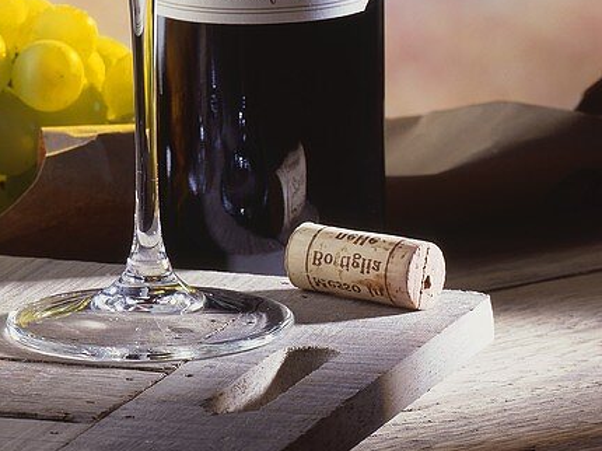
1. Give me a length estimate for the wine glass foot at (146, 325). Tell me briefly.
Estimated 79 mm.
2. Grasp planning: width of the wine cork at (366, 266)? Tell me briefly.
Probably around 20 mm.
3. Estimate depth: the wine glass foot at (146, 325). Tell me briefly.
Its depth is about 1017 mm.
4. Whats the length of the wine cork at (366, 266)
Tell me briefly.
About 45 mm.
